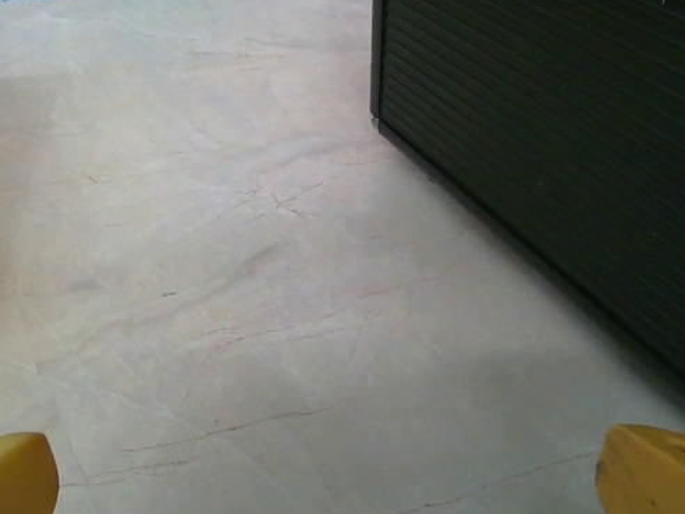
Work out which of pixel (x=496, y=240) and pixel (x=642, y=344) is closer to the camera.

pixel (x=642, y=344)

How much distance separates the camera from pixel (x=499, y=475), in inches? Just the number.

6.2

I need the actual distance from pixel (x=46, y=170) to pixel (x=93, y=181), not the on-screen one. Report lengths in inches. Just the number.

1.0

